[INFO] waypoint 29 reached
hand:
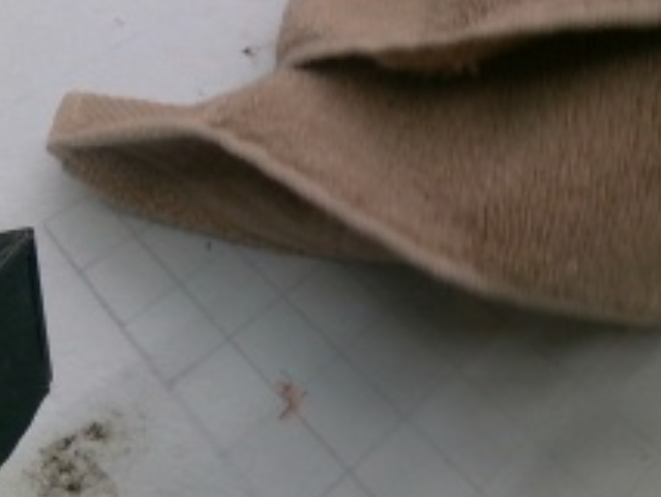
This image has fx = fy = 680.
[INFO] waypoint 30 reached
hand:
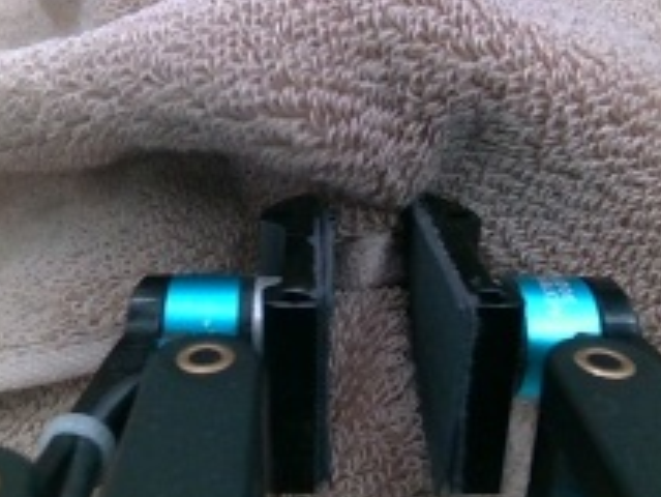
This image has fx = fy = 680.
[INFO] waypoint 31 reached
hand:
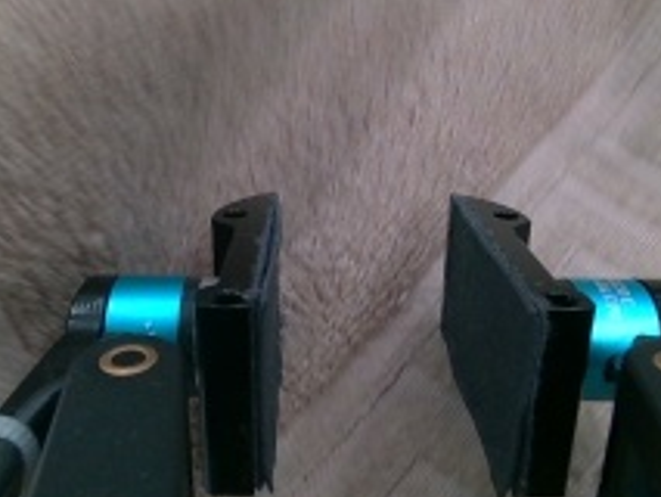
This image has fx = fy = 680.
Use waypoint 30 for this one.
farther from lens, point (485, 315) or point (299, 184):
Point (299, 184)
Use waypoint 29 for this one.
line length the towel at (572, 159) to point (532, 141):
0.01 metres
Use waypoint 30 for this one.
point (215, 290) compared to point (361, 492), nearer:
Point (215, 290)
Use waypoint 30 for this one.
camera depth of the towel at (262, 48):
0.09 metres
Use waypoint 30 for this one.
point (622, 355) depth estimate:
0.07 metres
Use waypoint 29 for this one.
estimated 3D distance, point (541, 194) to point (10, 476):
0.14 metres
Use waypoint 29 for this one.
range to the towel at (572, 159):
0.14 metres
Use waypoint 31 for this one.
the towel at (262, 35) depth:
0.11 metres
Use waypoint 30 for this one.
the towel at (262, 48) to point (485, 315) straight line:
0.05 metres
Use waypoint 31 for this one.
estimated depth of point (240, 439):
0.08 metres
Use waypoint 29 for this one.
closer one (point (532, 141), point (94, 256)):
Point (532, 141)
